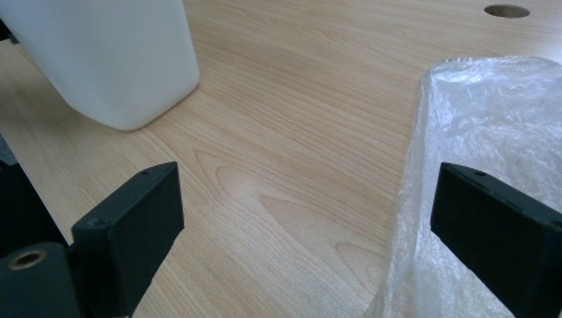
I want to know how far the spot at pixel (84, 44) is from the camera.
19.3 centimetres
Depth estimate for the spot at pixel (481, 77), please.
25.2 centimetres
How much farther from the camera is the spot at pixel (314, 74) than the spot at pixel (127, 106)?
5.9 centimetres
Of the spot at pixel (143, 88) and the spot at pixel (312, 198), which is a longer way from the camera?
the spot at pixel (143, 88)
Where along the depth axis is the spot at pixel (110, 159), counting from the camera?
22.6 centimetres
